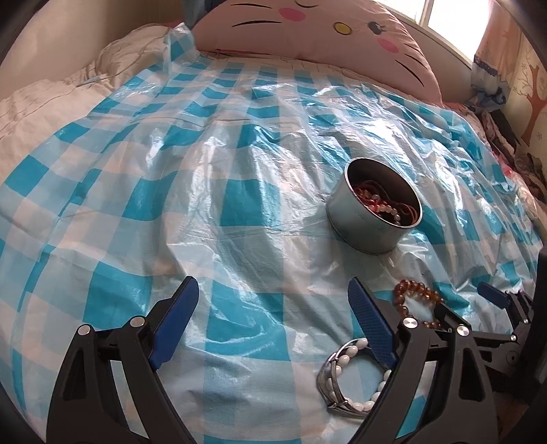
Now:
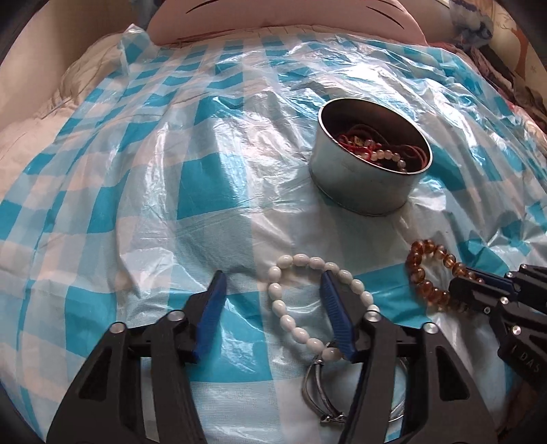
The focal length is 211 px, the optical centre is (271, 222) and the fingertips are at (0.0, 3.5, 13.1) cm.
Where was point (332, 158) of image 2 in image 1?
[348, 205]
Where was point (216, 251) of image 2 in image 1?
[252, 257]
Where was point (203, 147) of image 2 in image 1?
[246, 171]
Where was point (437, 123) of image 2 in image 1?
[433, 187]
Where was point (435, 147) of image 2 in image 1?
[426, 207]
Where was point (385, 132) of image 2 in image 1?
[389, 190]
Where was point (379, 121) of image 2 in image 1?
[387, 181]
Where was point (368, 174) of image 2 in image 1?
[372, 222]
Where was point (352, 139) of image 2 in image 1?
[363, 192]
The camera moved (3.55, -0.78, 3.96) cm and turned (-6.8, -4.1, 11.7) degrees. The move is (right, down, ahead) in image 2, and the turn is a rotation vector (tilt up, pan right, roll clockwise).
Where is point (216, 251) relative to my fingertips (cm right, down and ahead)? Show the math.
Same point in image 1: (252, 257)
Lens distortion: small
With the camera's turn undone = (252, 257) rotated by (6.8, 4.1, -11.7) degrees = (272, 233)
Disparity in x = 272 - 216 = 56 px
Pixels from centre = 272 - 271 = 1 px
Depth = (focal length * move right - pixels from centre * move ahead) / disparity = (211 * 3.55 - 1 * 3.96) / 56 = (749.05 - 3.96) / 56 = 745.09 / 56 = 13.3 cm
Right of the camera ≈ -3.6 cm
Down from the camera ≈ 1.9 cm
Offset = (right, down, depth) - fingertips = (-3.6, 1.9, 13.3) - (0.0, 3.5, 13.1) = (-3.6, -1.6, 0.2) cm
Between the fingers? maybe
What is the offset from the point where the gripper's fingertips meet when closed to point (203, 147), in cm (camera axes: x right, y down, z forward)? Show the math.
Same point in image 1: (246, 171)
Lens distortion: too large to triangulate
Depth ≈ 17.3 cm
Right of the camera ≈ -6.0 cm
Down from the camera ≈ -6.7 cm
Offset = (right, down, depth) - fingertips = (-6.0, -6.7, 17.3) - (0.0, 3.5, 13.1) = (-6.0, -10.2, 4.2) cm
Between the fingers? no
